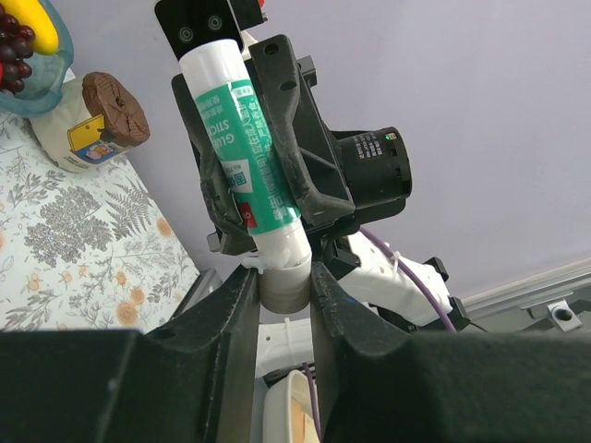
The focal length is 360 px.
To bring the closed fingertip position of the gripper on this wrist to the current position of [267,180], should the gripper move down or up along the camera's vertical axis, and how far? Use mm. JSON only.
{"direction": "up", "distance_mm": 32}

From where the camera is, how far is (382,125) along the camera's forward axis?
2.141 ft

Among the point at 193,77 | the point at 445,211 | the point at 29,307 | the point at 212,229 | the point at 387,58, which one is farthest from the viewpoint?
the point at 212,229

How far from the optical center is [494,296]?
29.45 inches

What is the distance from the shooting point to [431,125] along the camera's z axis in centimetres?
64.6

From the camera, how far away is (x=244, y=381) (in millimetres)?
98

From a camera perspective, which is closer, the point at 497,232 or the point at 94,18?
the point at 94,18

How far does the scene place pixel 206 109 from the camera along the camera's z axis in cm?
11.0

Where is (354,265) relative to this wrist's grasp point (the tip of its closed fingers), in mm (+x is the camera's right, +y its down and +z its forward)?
(61, 19, 179)

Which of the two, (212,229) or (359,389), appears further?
(212,229)

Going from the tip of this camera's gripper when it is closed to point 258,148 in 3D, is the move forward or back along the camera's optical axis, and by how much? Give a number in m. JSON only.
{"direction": "back", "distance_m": 0.037}

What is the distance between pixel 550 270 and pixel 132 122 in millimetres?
828

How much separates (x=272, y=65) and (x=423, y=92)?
0.534 m

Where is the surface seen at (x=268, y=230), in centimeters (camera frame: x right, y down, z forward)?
(-0.7, 0.2, 11.9)

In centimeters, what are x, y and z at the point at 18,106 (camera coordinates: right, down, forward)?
(-29.6, -13.0, 39.2)

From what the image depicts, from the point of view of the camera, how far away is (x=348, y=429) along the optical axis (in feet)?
0.227

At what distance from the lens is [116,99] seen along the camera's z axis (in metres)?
0.533

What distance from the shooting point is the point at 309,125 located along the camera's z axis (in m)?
0.183

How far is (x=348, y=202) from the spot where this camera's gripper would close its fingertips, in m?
0.044

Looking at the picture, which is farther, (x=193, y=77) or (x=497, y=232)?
(x=497, y=232)

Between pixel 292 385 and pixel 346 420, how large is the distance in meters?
0.812

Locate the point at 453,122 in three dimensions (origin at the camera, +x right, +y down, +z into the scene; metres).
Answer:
(0.295, -0.183, 0.640)

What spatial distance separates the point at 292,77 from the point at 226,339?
13.4 centimetres

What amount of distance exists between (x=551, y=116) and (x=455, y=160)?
169mm

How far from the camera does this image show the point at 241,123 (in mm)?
110

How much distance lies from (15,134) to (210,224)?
371 millimetres

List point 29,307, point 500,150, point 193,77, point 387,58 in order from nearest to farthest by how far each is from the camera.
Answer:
point 193,77 < point 29,307 < point 387,58 < point 500,150
